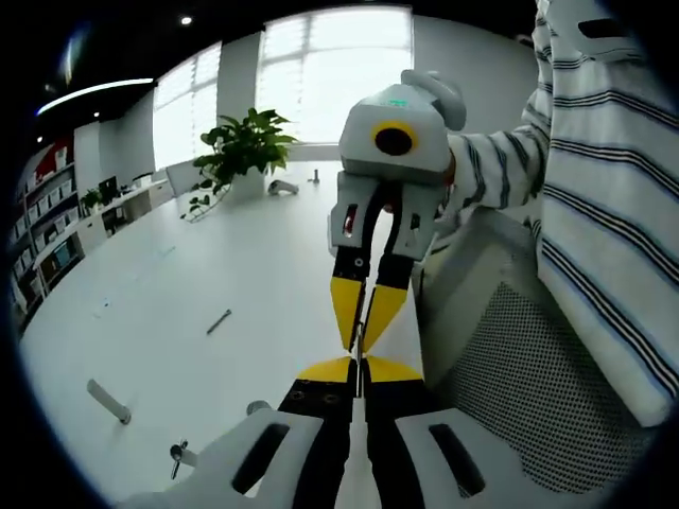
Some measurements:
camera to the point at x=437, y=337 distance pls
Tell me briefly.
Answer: 288 millimetres or so.
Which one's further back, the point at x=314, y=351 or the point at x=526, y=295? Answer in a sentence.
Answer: The point at x=314, y=351 is the more distant one.
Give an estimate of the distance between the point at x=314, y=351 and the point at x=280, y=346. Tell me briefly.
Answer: Close to 42 millimetres.
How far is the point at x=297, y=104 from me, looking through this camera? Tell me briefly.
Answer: Looks like 2007 millimetres.
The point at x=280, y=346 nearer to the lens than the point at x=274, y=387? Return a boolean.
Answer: False
